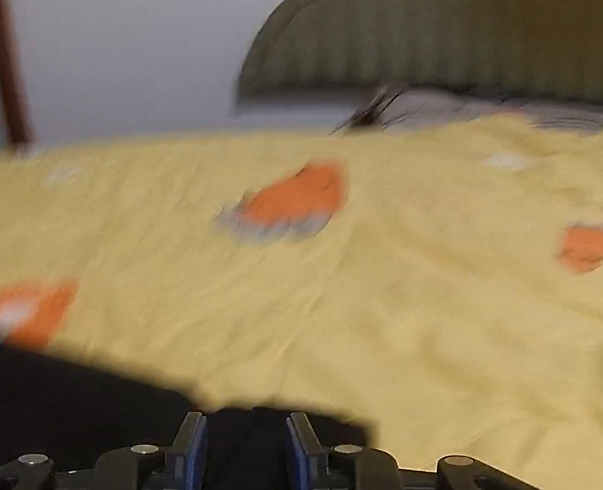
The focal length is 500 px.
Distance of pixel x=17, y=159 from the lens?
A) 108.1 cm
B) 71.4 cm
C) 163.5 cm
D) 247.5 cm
B)

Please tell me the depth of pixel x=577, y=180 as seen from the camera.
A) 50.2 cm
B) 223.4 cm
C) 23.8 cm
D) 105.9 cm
A)

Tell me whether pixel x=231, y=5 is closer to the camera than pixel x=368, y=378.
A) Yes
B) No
B)

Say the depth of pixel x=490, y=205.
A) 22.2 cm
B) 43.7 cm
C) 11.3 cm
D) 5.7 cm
B)

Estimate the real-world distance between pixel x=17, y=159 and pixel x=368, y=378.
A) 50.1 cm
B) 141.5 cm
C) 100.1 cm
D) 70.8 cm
D)

